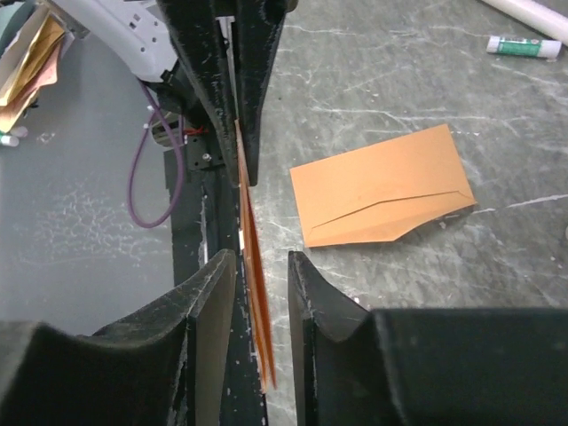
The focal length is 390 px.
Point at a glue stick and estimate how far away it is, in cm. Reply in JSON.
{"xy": [533, 48], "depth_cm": 48.6}
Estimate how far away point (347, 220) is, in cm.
51.3
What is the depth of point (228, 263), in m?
0.14
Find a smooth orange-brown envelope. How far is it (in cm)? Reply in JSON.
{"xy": [372, 191], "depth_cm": 51.4}
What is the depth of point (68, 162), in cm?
68.0
